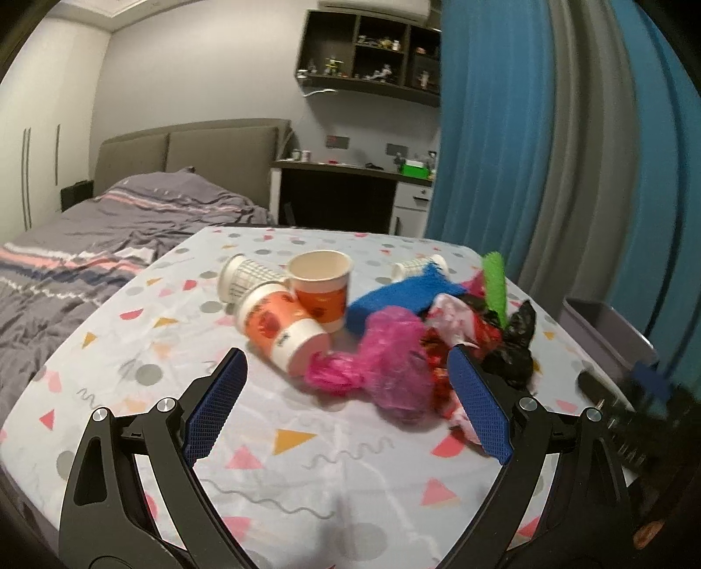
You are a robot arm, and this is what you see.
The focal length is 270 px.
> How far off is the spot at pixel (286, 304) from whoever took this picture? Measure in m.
About 0.239 m.
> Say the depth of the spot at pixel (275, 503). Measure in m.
About 0.122 m.
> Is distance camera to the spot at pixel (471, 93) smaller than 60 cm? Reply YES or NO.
NO.
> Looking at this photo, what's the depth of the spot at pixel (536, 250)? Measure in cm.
About 61.6 cm.
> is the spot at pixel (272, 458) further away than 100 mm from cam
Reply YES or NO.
YES.
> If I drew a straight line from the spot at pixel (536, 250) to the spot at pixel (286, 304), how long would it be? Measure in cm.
About 70.5 cm.
